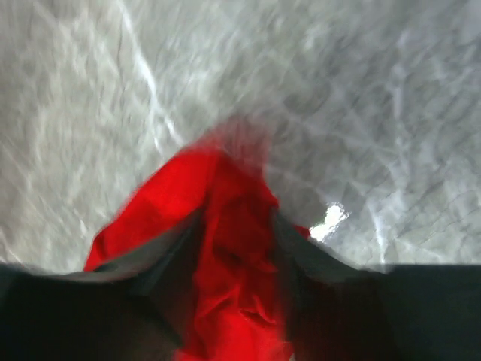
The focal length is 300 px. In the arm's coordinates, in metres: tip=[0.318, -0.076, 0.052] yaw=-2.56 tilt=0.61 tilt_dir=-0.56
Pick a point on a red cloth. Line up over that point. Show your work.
Red cloth: at (221, 184)
Spot straight below the gripper: (254, 191)
Gap right in the picture ≈ -0.021 m
Gap up in the picture ≈ 0.003 m
Picture right, in the arm's axes = (cos(yaw), sin(yaw)) = (cos(-2.56), sin(-2.56)) = (-0.836, -0.549)
Picture up, in the arm's axes = (-sin(yaw), cos(yaw)) = (0.549, -0.836)
Move = gap right × picture right + gap up × picture up = -0.021 × (-0.836, -0.549) + 0.003 × (0.549, -0.836) = (0.019, 0.009) m
Goal = tip + move = (0.318, -0.076) + (0.019, 0.009) = (0.337, -0.067) m
Length of the move = √(0.019² + 0.009²) = 0.021 m
Lined up to begin with (within 0.02 m)? 0.021 ≥ 0.02, so no
